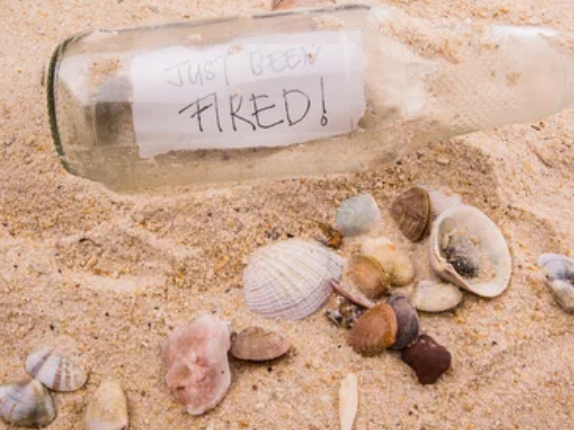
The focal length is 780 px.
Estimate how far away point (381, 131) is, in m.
0.291
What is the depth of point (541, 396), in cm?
25.4
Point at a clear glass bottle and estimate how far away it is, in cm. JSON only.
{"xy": [325, 90], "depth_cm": 27.5}
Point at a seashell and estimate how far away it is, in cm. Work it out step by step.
Pixel: (290, 278)
Opposite edges: (243, 295), (344, 261)
Size in pixels = sqrt((344 - 243)^2 + (295 - 261)^2) = 107 px
Physical size: about 3.8 cm
Distance from the camera = focal length * physical size / size in pixels = 780 * 3.8 / 107 = 27.7 cm
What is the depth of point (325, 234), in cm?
29.4
